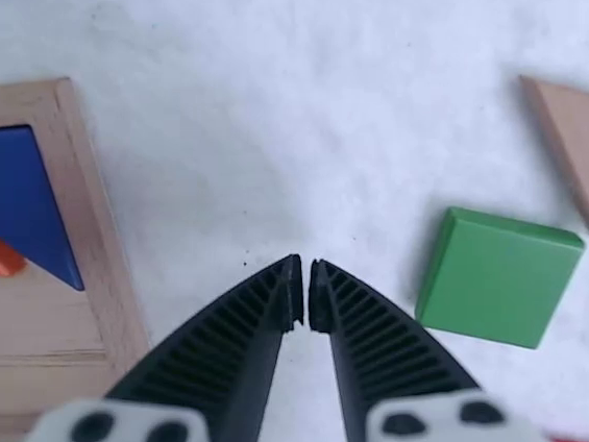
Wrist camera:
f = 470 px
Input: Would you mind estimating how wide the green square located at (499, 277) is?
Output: 3.7 cm
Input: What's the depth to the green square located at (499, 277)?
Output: 12.7 cm
